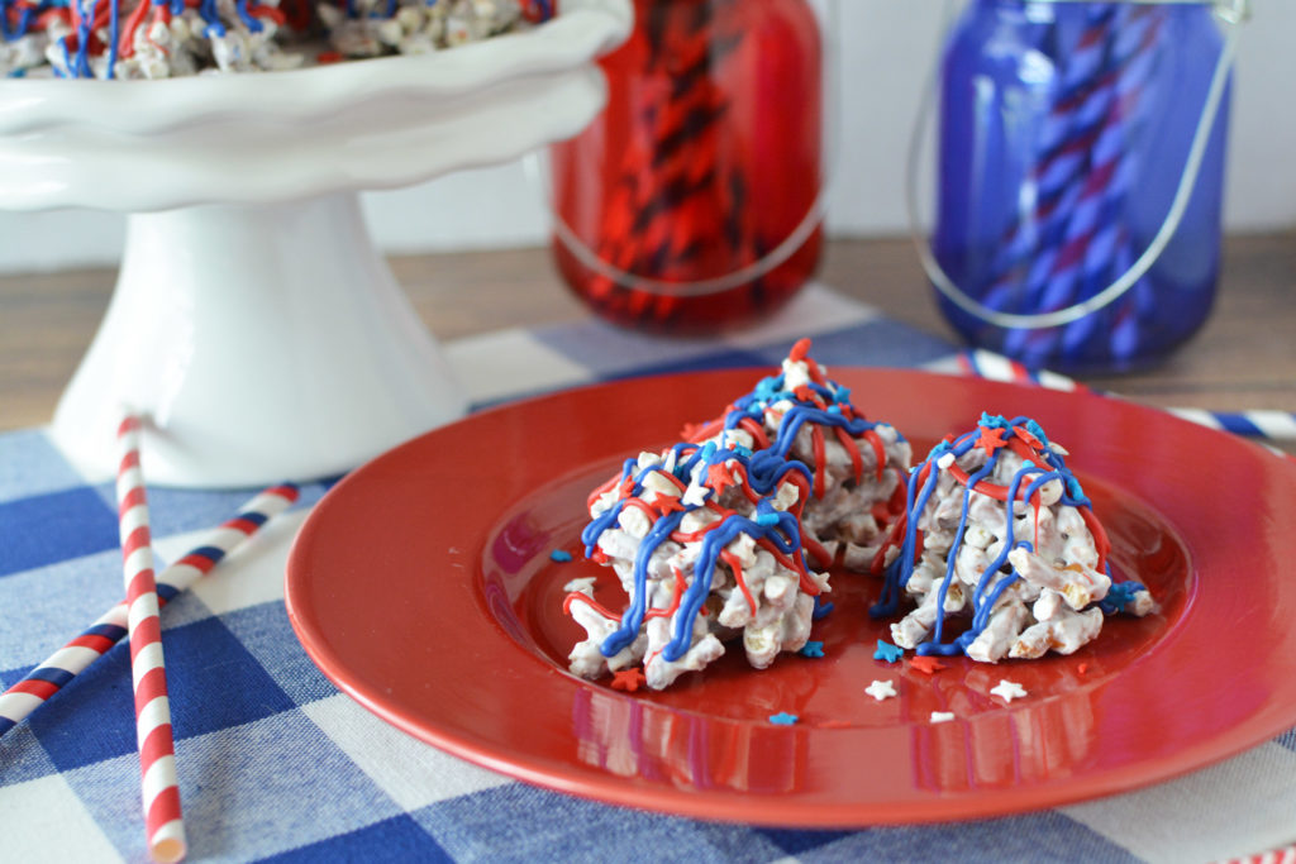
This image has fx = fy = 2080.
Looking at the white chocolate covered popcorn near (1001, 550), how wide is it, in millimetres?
52 millimetres
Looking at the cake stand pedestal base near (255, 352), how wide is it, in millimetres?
99 millimetres
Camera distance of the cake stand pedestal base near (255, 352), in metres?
0.58 metres
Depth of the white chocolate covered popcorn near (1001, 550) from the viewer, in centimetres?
44 centimetres
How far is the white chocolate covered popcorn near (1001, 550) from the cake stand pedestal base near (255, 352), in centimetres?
24 centimetres
